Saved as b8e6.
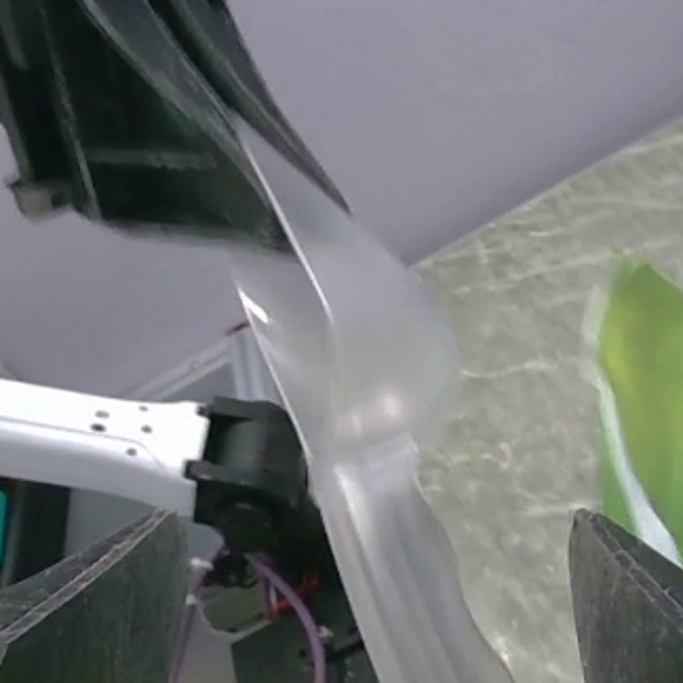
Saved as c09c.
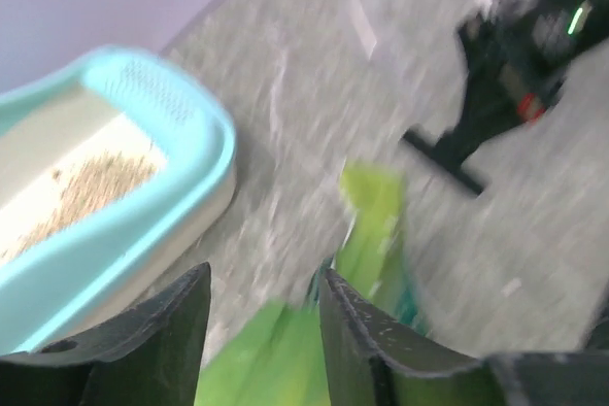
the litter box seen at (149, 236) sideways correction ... left 5 in
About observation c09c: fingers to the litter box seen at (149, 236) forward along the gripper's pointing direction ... 7 in
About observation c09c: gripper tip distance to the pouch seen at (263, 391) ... 5 in
